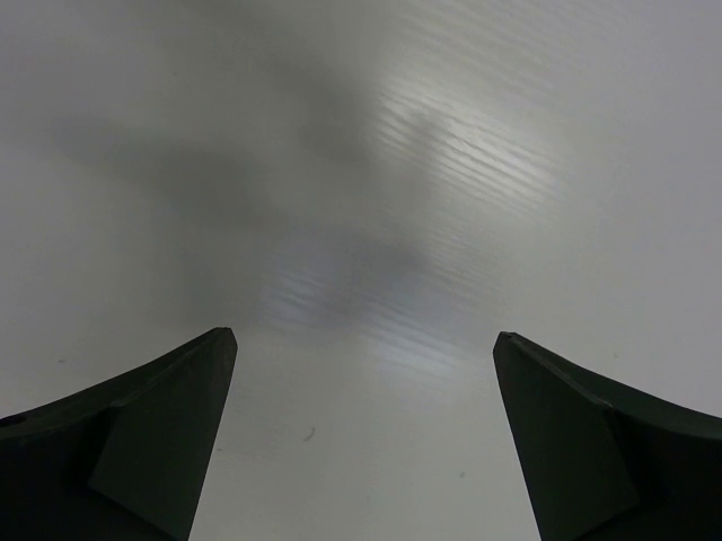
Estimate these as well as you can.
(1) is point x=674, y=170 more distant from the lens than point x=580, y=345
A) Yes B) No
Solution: B
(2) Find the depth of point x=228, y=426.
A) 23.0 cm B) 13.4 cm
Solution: A
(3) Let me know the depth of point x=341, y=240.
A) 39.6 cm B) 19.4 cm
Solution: B
